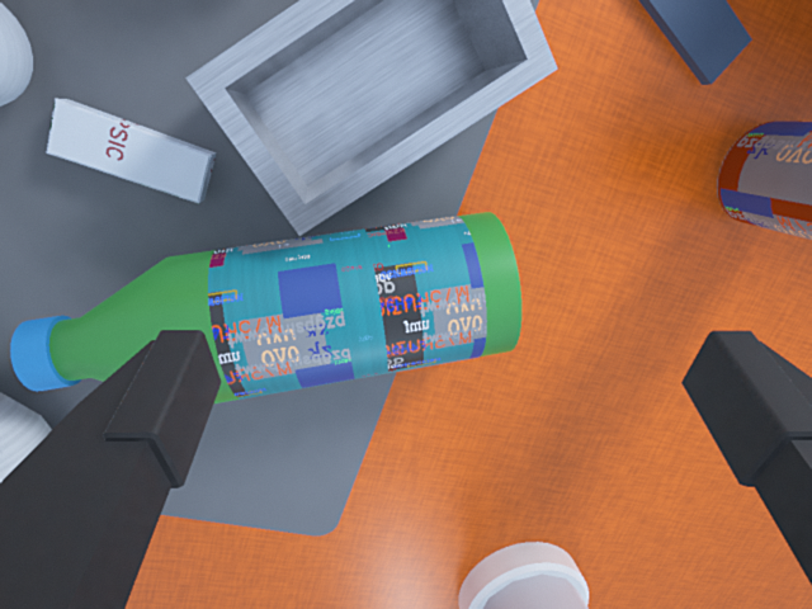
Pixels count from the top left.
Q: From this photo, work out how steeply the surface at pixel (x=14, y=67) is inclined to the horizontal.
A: Roughly 76 degrees
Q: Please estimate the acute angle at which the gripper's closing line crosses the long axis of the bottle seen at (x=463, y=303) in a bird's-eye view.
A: Roughly 6 degrees
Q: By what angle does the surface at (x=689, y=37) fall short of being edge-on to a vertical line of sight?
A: Roughly 90 degrees
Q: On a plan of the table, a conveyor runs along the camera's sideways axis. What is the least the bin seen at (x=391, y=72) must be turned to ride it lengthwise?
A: Roughly 31 degrees
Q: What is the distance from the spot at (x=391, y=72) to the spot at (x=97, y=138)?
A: Roughly 12.4 cm
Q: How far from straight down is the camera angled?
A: Roughly 23 degrees
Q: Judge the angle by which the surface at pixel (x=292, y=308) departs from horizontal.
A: Roughly 25 degrees
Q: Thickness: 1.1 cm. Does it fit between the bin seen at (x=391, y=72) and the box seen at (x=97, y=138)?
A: Yep
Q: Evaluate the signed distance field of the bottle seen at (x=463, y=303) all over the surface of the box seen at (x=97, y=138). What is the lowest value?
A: Roughly 2.2 cm
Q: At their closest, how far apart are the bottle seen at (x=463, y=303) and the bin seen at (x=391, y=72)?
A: Roughly 0.7 cm
